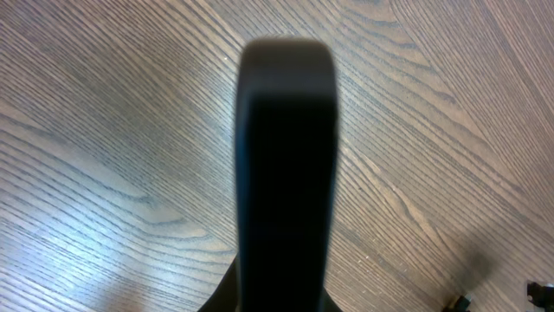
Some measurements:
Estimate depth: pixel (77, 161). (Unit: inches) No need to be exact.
9 inches
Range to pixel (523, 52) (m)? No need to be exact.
0.33 meters
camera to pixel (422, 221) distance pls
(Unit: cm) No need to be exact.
35 centimeters
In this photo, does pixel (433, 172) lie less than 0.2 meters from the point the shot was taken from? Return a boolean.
False
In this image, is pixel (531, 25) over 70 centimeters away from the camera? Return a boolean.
False
